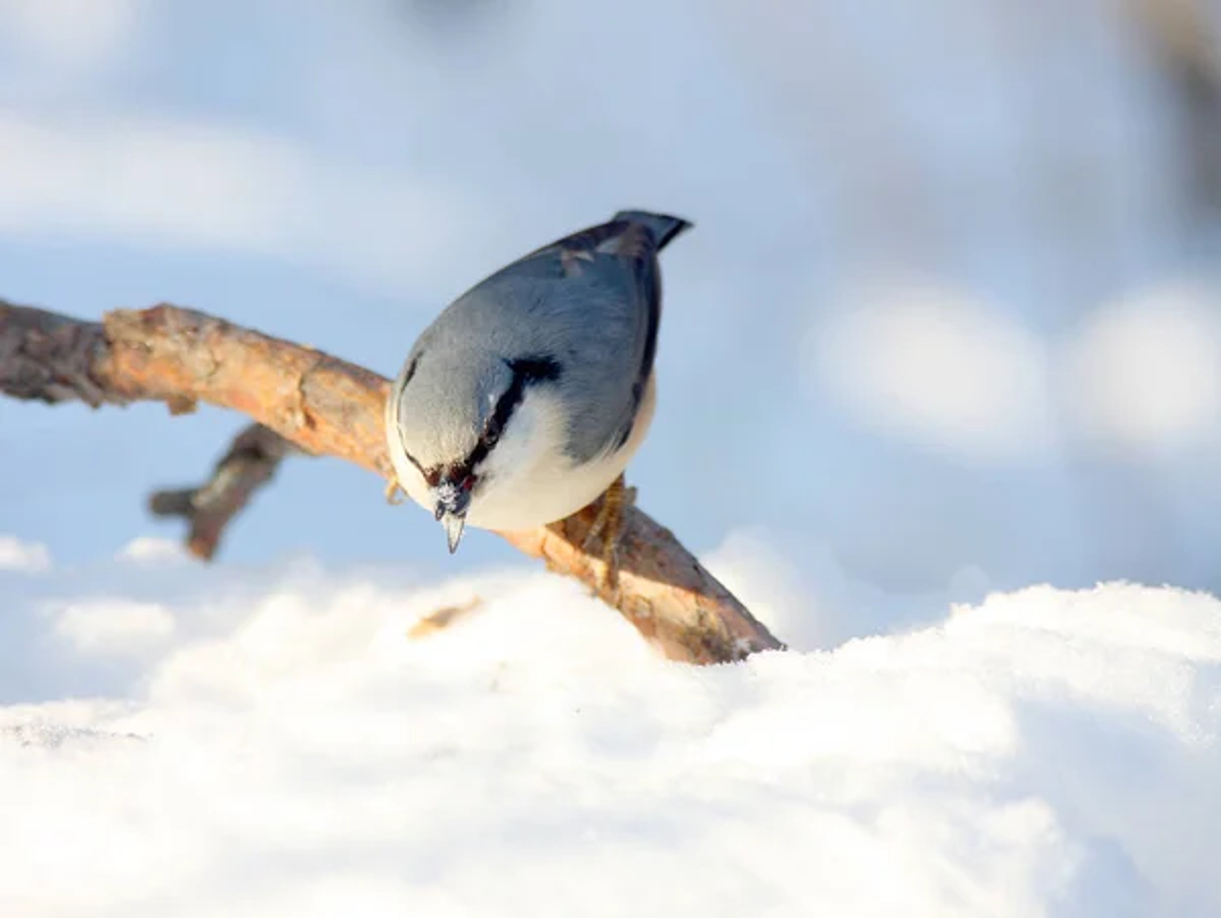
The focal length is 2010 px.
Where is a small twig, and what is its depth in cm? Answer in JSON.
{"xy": [224, 487], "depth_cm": 54.6}
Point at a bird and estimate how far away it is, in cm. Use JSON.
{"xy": [536, 381], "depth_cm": 41.1}
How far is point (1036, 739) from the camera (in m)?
0.318
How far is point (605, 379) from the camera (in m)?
0.425
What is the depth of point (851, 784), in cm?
31.3
